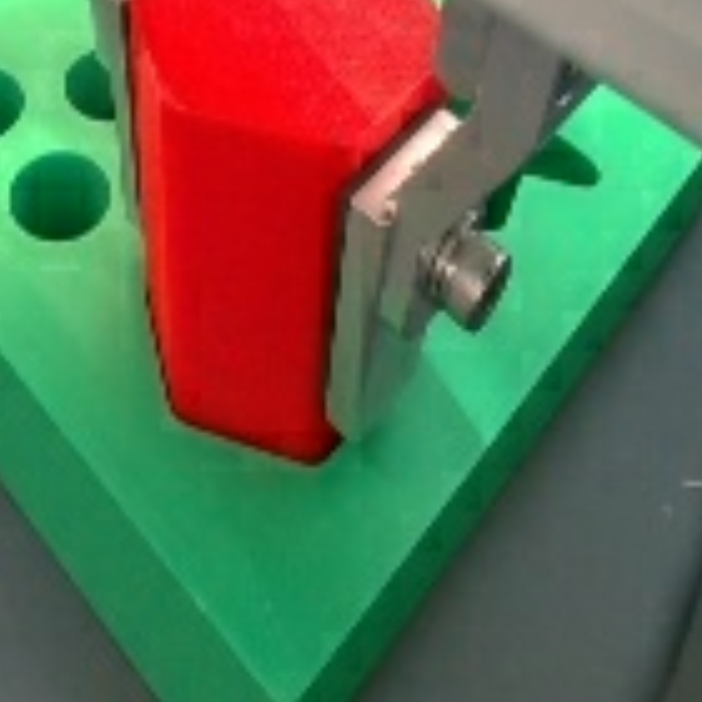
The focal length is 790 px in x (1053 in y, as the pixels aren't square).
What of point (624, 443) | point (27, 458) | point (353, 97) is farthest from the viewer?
point (624, 443)

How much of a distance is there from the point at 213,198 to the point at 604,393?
0.485 feet

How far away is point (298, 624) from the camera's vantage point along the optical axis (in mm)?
126

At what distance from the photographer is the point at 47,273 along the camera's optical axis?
6.00 inches

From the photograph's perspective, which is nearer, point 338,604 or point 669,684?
point 338,604

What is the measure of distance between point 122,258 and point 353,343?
5.8 centimetres

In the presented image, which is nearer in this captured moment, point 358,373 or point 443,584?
point 358,373

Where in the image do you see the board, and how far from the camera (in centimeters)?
(203, 619), 12.4 centimeters

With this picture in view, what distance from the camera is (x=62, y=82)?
0.183 m

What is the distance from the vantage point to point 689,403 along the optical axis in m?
0.238

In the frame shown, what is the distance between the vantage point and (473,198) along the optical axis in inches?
4.26

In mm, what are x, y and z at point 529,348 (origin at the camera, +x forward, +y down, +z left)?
(167, 0, -35)

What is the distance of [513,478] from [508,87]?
0.126m

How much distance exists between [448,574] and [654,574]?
5.3 centimetres

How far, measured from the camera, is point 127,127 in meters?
0.145

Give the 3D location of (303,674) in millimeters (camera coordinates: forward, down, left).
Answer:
(122, 38, 7)

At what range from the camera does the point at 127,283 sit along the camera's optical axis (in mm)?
155

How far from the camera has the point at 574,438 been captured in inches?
8.82
